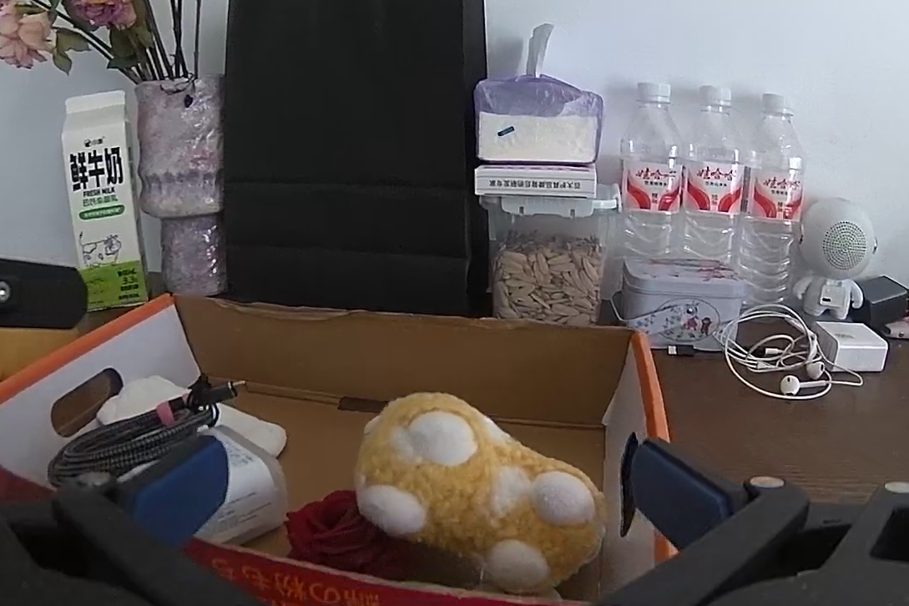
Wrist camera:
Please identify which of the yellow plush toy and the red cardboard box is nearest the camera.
The yellow plush toy
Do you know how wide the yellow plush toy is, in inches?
About 2.0 in
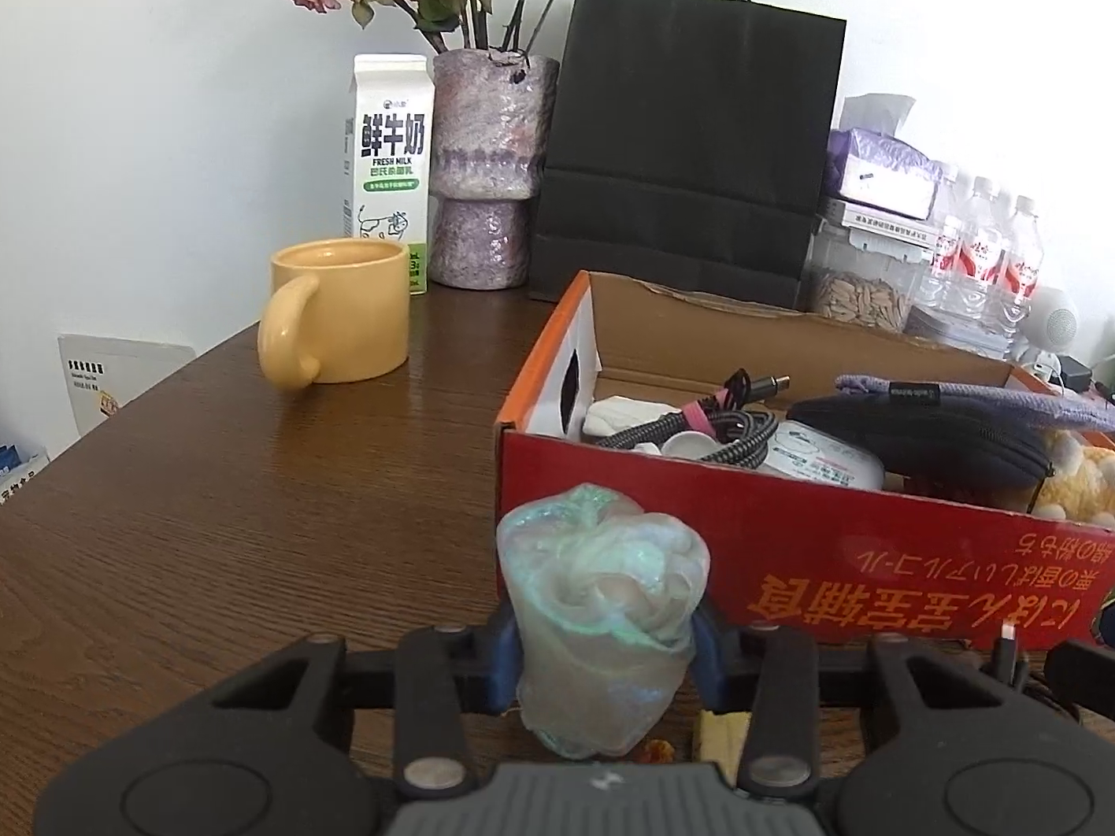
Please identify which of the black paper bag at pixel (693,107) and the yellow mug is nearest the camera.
The yellow mug
